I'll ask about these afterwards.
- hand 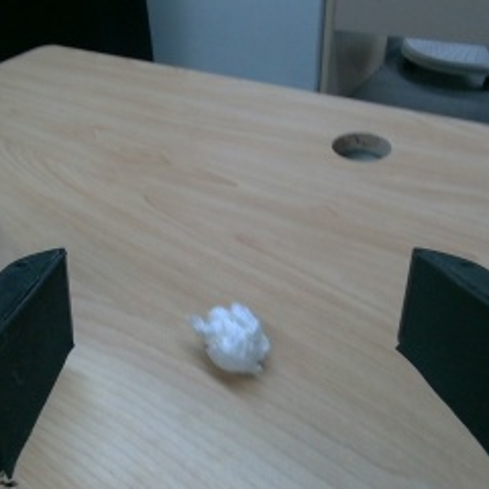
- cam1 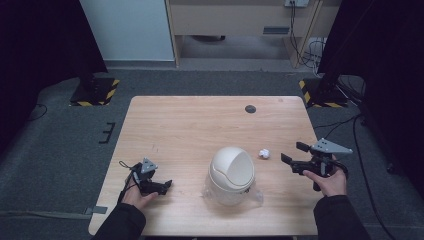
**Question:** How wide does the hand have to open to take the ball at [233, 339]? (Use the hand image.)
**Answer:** Best guess: 3 centimeters.

